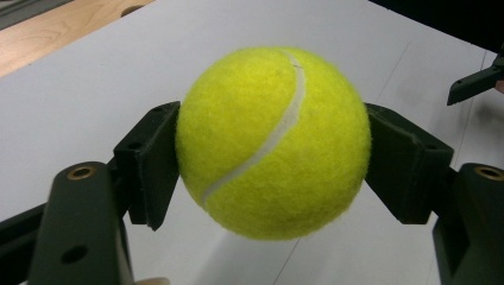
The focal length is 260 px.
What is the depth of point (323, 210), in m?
0.079
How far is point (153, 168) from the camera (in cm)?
7.9
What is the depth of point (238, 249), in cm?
18.3
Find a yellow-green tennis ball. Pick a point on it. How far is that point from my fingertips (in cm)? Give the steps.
Where the fingertips would meet: pixel (263, 131), depth ≈ 10.8 cm
Yellow-green tennis ball: pixel (273, 141), depth ≈ 7.2 cm
Ahead = object depth − fingertip depth = 7.2 − 10.8 = -3.6 cm
Right of the fingertips ≈ 0.1 cm
Down from the fingertips ≈ 0.4 cm
Straight-line distance = √(ahead² + right² + down²) = √((-3.6)² + 0.1² + 0.4²) = 3.6 cm
